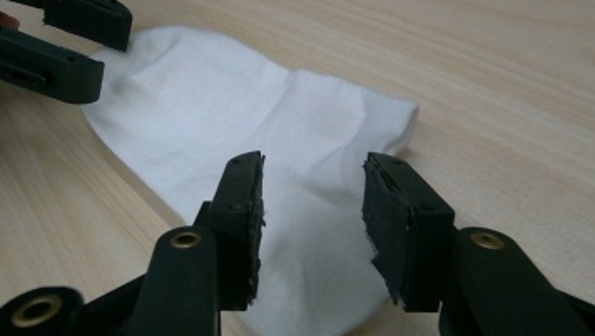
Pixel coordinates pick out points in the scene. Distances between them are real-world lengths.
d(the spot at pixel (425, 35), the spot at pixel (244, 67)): 8cm
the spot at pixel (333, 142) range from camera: 12cm
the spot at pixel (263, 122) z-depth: 15cm
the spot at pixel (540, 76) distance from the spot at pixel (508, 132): 3cm
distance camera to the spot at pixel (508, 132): 14cm
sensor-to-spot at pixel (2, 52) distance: 14cm
